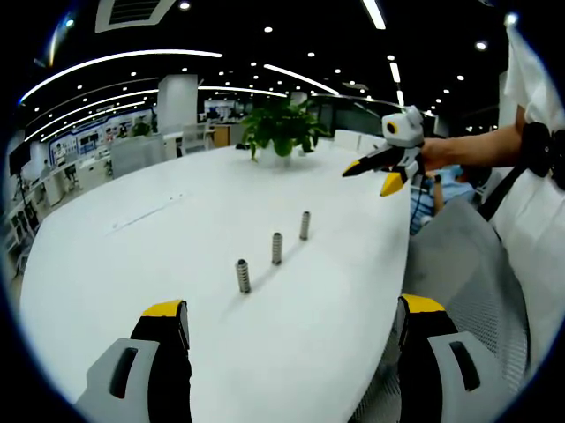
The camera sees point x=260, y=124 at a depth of 0.68 m.
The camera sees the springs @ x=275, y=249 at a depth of 0.28 m.
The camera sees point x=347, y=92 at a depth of 4.99 m.
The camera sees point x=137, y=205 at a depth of 0.43 m.
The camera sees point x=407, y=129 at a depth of 0.27 m.
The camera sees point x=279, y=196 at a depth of 0.53 m.
